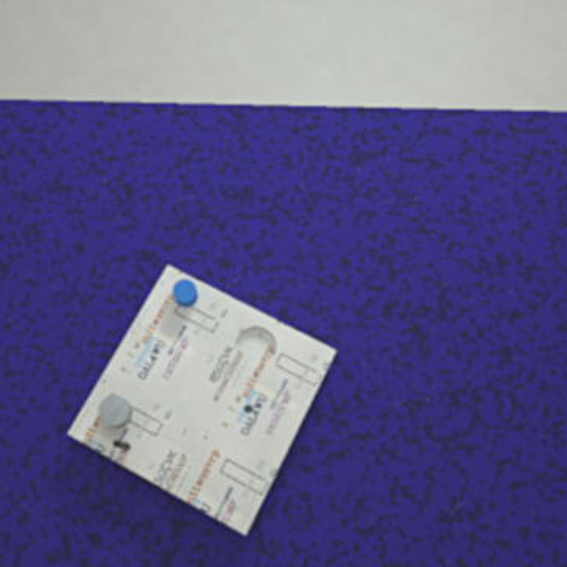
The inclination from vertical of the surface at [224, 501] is 90°.
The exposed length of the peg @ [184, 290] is 0.021 m.
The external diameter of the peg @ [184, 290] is 0.024 m.
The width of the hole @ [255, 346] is 0.042 m.
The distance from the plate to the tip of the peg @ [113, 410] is 0.022 m.
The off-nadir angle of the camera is 18°.
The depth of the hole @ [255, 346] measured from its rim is 0.008 m.
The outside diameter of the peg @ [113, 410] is 0.029 m.
